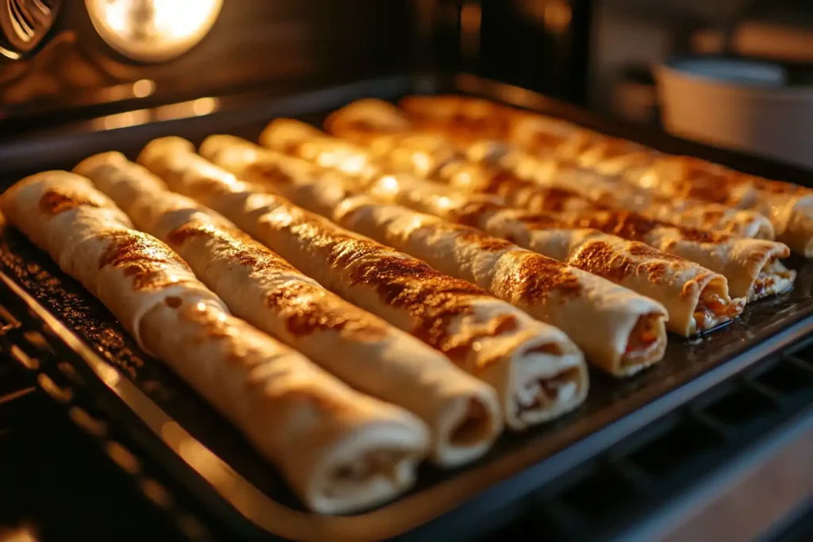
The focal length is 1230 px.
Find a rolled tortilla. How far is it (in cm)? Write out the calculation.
Location: (576, 244)
Opposite edges: (361, 178), (738, 312)
Span in pixels = sqrt((738 - 361)**2 + (312 - 178)**2) = 400 px
Actual span ~ 16.0 cm
Distance = focal length * actual span / span in pixels = 1230 * 16.0 / 400 = 49.2 cm
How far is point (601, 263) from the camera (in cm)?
48.7
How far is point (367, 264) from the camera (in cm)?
47.3
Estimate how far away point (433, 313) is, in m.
0.440
